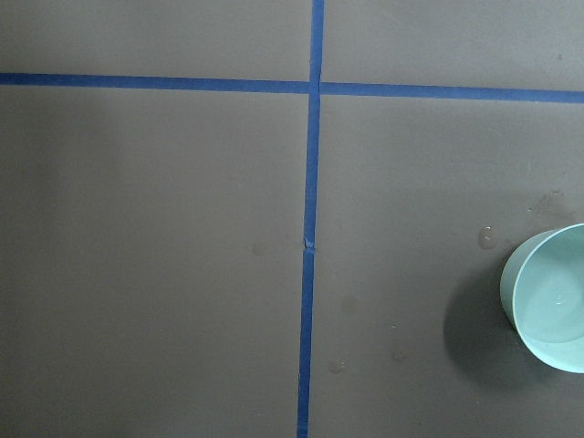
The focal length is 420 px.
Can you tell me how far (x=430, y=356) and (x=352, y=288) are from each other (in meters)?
0.092

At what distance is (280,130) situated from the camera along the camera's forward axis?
0.354m

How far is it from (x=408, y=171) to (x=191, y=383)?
26.3cm

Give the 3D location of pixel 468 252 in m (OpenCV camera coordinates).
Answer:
(0.151, 0.027, 0.365)

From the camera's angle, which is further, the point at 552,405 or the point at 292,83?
the point at 552,405

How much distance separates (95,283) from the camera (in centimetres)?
36.4

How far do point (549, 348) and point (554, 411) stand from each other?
0.067 meters

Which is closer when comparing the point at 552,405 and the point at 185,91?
the point at 185,91

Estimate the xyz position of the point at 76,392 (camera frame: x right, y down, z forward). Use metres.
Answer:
(-0.190, 0.151, 0.372)

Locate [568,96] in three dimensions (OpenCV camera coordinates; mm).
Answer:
(230, -105, 353)

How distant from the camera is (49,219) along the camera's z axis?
14.12 inches

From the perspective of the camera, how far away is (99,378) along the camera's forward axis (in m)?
0.371

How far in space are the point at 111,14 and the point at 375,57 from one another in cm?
21.8

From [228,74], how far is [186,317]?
208 millimetres

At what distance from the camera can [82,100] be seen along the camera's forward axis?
0.350m

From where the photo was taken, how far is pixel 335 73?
350 mm

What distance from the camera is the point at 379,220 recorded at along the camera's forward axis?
362mm

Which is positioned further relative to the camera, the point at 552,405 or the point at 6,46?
the point at 552,405

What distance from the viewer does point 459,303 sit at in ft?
1.209

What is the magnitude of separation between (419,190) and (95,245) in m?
0.279

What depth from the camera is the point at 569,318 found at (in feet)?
1.196
